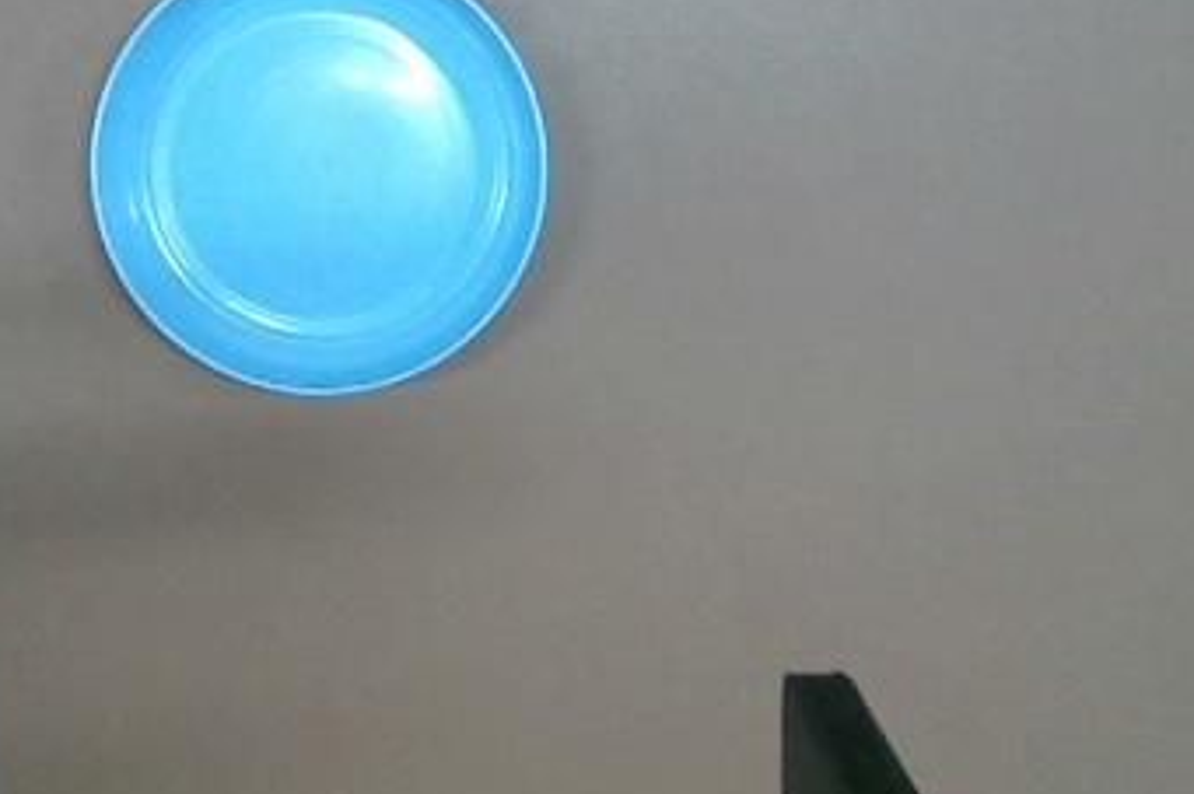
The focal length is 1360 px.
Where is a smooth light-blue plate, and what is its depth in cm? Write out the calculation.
Position in the image: (320, 162)
Edges: (89, 167), (547, 167)
Span in pixels = 547 − 89 = 458 px
True span ≈ 19.8 cm
Depth = focal length × true span ÷ span in pixels = 1360 × 19.8 ÷ 458 = 58.8 cm
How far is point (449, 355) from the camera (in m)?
0.597
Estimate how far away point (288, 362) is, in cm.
60.1
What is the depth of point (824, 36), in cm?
60.7
